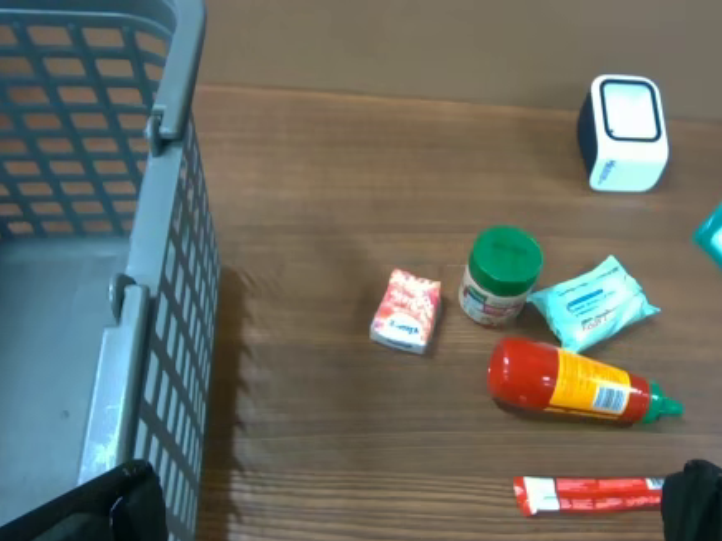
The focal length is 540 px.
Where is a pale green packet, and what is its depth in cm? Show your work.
Pixel: (595, 303)
Endpoints: (579, 277), (609, 336)
Apparent size = sqrt((609 - 579)^2 + (336 - 277)^2) = 66 px
Physical size ≈ 6.7 cm
Distance = focal length * physical size / apparent size = 540 * 6.7 / 66 = 54.8 cm
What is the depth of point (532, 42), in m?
0.669
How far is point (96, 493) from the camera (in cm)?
7.8
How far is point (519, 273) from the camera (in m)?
0.484
